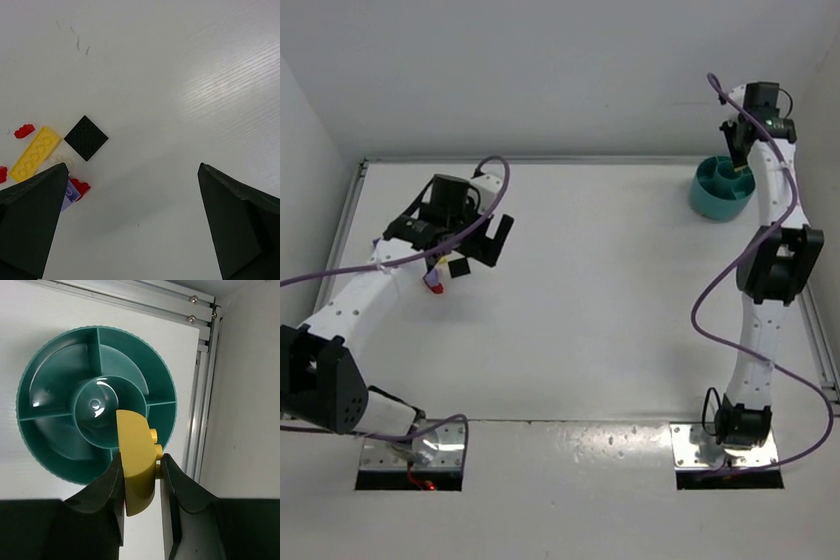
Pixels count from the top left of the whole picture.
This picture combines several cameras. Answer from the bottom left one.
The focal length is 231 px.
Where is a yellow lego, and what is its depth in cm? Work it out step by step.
Position in the image: (132, 437)
Endpoints: (136, 412), (147, 507)
Apparent span = √((147 − 136)² + (507 − 412)²) = 96 px
Real span ≈ 5.6 cm
Depth = focal length × real span / apparent span = 231 × 5.6 / 96 = 13.5 cm
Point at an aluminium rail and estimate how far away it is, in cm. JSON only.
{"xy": [202, 402], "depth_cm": 38.3}
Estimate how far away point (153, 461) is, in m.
0.13
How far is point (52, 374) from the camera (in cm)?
25.4
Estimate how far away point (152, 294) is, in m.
0.32
